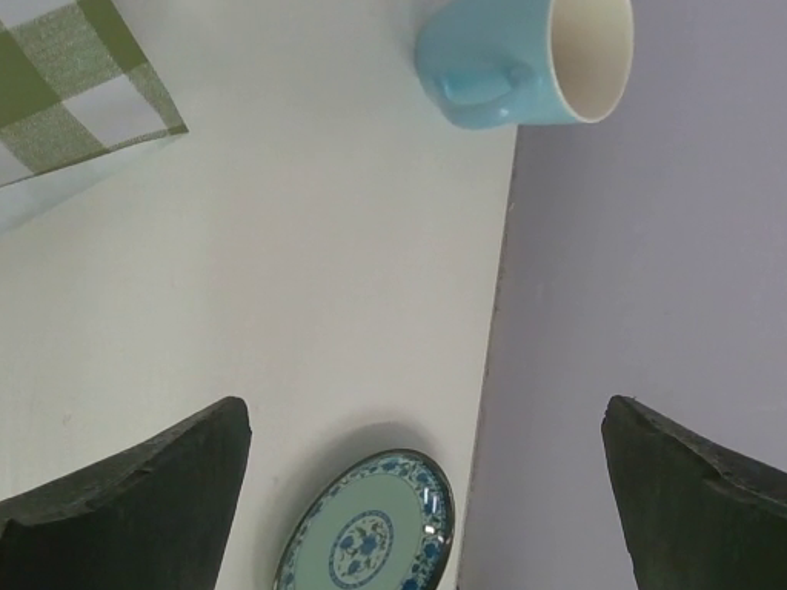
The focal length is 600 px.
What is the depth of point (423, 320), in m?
0.405
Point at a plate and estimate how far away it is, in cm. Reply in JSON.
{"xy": [368, 552], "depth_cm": 40.1}
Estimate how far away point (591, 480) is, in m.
0.469
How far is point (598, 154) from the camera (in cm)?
45.3
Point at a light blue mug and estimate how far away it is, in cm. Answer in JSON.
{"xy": [531, 46], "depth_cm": 28.6}
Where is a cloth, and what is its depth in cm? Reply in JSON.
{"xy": [46, 83], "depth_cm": 23.1}
